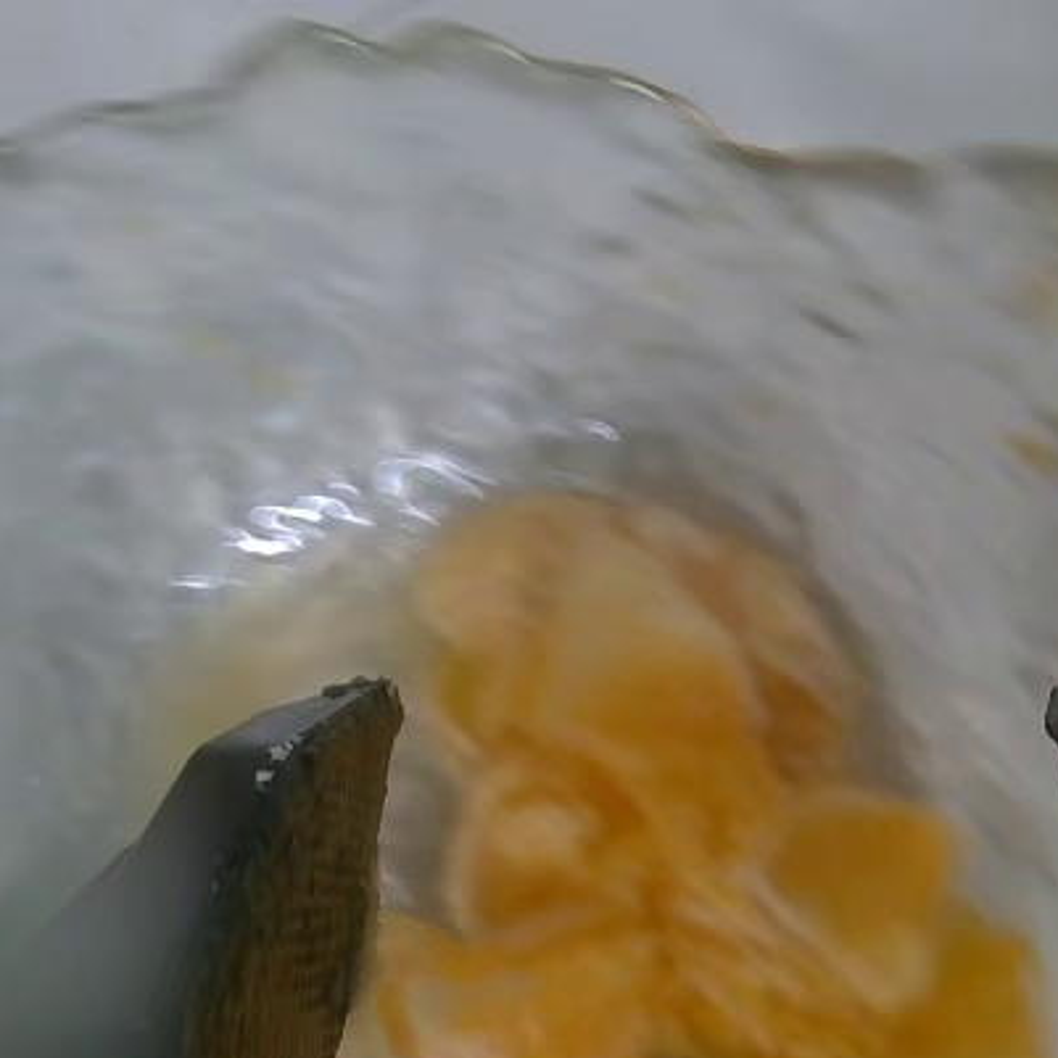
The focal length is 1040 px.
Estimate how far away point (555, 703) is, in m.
0.135
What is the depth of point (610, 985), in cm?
12.2
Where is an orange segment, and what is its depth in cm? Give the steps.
Location: (856, 882)
Edge pixels: (763, 875), (938, 916)
Size in the image = sqrt((938 - 763)^2 + (916 - 875)^2) = 180 px
Real size ≈ 2.2 cm
Distance = focal length * real size / size in the image = 1040 * 2.2 / 180 = 12.7 cm
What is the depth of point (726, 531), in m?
0.157
